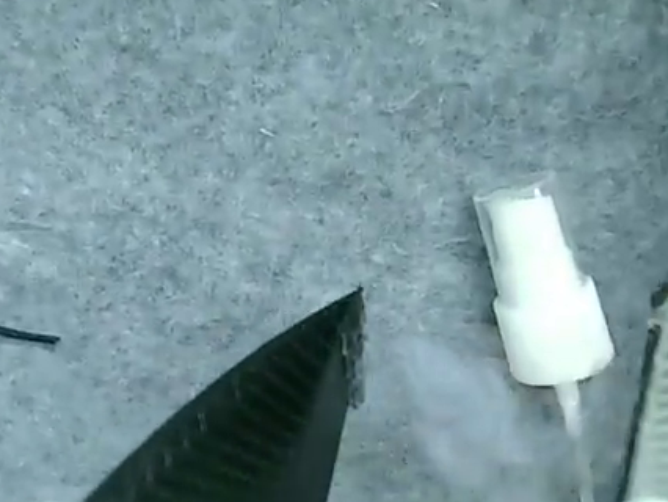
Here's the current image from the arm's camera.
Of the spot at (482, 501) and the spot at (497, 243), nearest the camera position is the spot at (497, 243).
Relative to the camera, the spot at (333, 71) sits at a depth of 5.9 inches.
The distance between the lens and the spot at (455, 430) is 6.7 inches.
